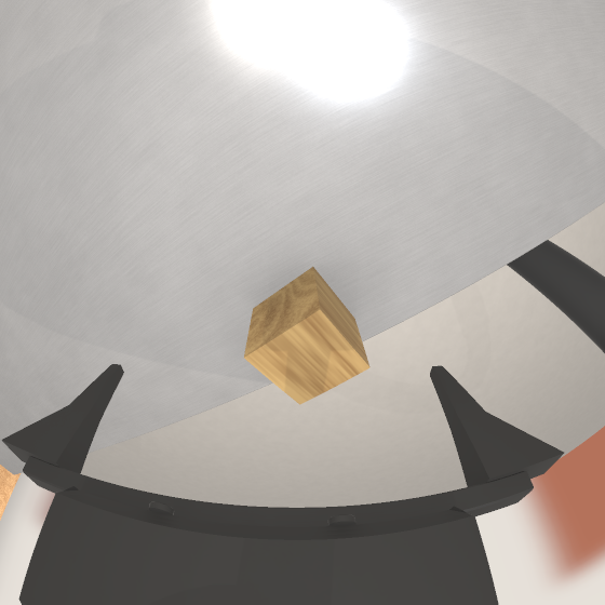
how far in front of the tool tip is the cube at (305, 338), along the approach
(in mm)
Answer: Close to 17 mm.
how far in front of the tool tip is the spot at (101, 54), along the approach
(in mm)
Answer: Close to 50 mm.
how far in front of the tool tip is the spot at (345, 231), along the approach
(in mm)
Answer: Close to 52 mm.
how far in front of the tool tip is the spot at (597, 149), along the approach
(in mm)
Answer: Close to 56 mm.
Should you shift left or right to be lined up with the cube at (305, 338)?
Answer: I'm going with right.
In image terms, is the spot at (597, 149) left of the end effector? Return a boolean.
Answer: false
